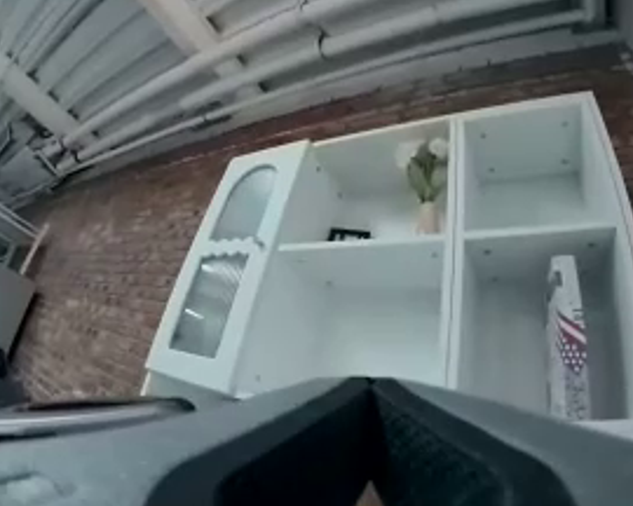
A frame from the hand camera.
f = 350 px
Depth of the book at (570, 336) from the viewer?
The depth is 0.44 metres.
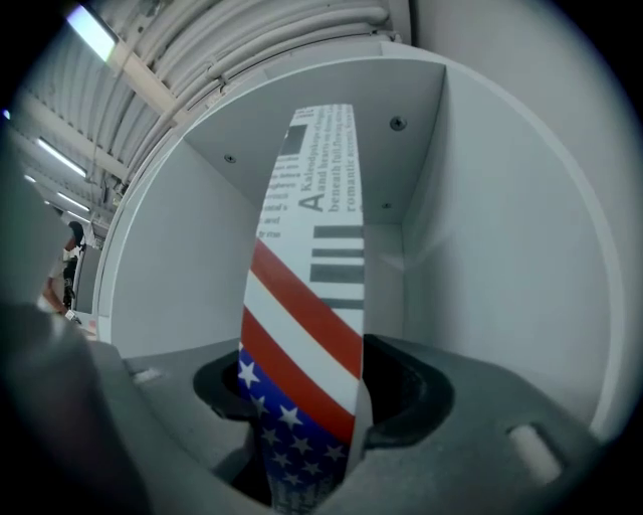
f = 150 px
Depth of the book at (311, 251) from the viewer?
The depth is 0.06 metres.
